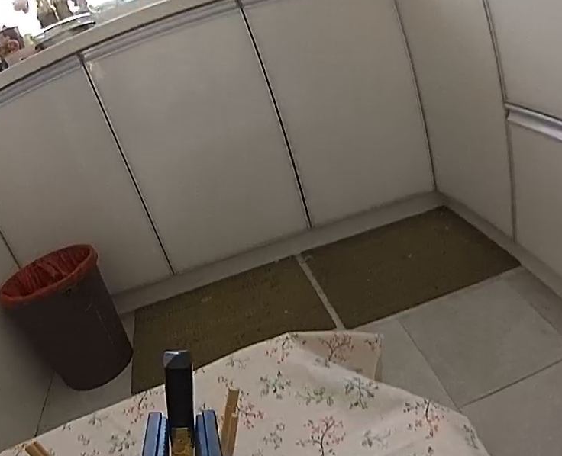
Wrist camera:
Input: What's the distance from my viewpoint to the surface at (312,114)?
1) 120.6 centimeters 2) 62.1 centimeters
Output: 1
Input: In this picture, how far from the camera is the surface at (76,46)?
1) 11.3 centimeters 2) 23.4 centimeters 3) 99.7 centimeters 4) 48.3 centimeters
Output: 3
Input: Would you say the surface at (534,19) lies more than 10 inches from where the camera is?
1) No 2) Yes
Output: 2
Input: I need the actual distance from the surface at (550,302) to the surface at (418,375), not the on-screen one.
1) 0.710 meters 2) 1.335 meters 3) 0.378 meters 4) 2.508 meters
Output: 3
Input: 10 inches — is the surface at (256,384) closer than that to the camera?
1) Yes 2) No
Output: 2
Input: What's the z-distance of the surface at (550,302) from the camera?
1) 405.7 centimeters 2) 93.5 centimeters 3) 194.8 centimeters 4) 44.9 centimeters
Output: 2
